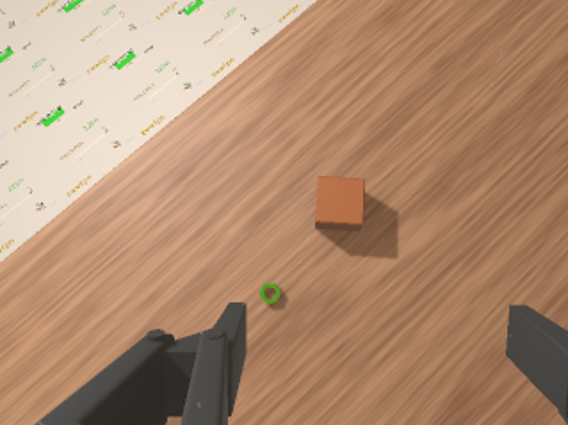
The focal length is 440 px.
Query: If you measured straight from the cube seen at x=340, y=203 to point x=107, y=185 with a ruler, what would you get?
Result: 8.5 inches
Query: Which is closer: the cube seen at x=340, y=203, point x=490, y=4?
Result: The cube seen at x=340, y=203
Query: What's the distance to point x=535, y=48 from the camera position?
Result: 16.3 inches
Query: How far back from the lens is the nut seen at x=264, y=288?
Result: 15.0 inches
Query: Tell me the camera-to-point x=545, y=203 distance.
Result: 15.3 inches
